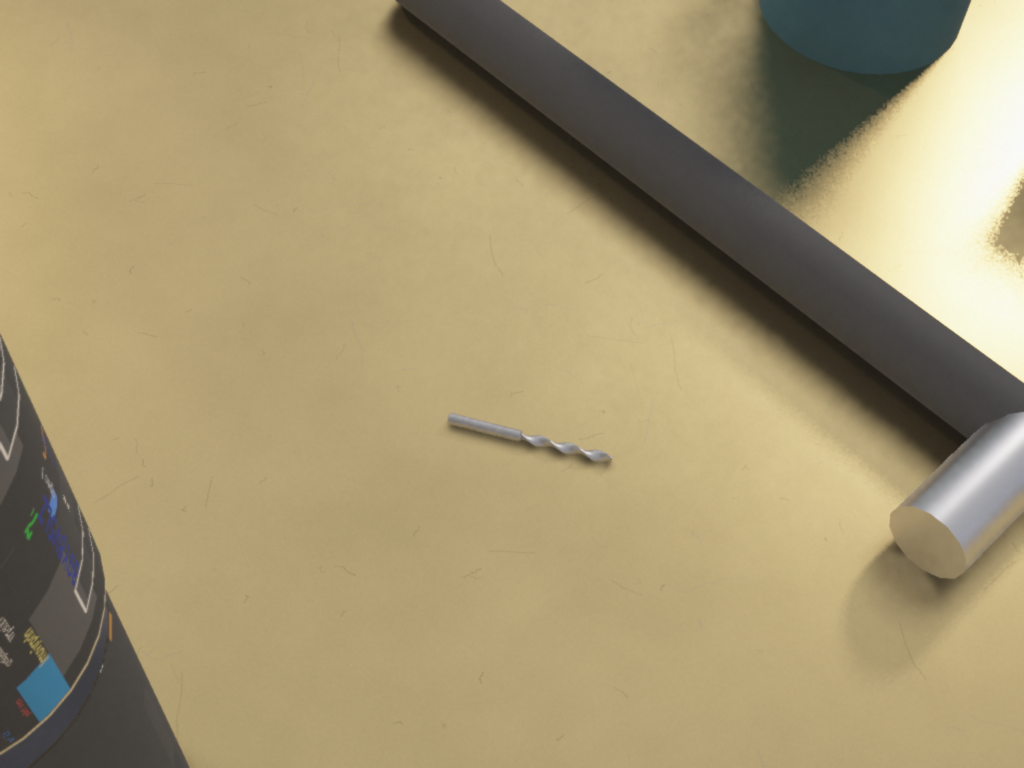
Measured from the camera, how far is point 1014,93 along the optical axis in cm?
53.6

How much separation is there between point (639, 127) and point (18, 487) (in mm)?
317

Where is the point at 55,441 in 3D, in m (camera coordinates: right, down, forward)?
(-0.144, 0.018, 0.429)

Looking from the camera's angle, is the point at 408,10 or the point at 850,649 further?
the point at 408,10

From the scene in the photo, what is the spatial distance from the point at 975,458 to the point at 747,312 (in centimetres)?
9.6

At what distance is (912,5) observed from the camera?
20.17 inches

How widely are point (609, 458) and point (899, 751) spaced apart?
0.12 meters

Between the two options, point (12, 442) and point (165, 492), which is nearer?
point (12, 442)

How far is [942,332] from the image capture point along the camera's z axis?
1.423 feet

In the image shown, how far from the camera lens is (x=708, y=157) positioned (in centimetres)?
47.6

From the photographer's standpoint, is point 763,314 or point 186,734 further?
point 763,314

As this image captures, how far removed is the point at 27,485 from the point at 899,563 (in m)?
0.28

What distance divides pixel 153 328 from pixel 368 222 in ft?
0.28

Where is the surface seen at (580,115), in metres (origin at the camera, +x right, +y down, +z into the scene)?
(0.025, -0.097, 0.493)

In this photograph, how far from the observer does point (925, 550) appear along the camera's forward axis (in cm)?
40.6

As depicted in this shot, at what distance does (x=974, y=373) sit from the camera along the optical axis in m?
0.42

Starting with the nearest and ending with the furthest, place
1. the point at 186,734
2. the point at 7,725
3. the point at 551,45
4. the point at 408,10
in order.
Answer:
the point at 7,725
the point at 186,734
the point at 551,45
the point at 408,10

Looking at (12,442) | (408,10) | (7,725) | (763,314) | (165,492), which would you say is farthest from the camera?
(408,10)

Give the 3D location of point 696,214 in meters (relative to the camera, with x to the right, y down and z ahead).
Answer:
(0.064, -0.059, 0.472)

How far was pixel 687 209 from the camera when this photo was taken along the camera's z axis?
0.47 metres

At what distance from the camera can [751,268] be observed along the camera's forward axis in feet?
1.53

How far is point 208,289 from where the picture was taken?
0.47m

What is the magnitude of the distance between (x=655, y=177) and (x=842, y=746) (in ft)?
0.67
